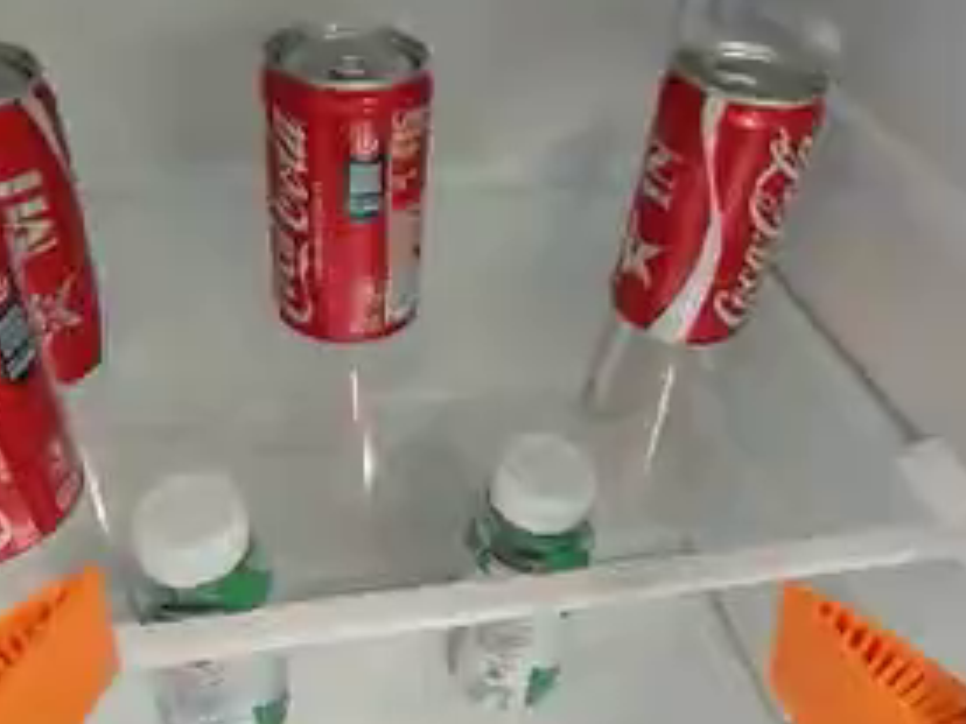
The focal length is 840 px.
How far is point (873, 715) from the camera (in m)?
0.142
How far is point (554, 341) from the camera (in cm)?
52.6
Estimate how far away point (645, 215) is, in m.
0.316
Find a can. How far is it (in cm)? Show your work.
Position in the image: (344, 183)
Edges: (346, 26), (346, 344)
Size in pixels = 344 - 26 = 318 px
Real size ~ 10.9 cm
Distance = focal length * real size / size in pixels = 840 * 10.9 / 318 = 28.8 cm
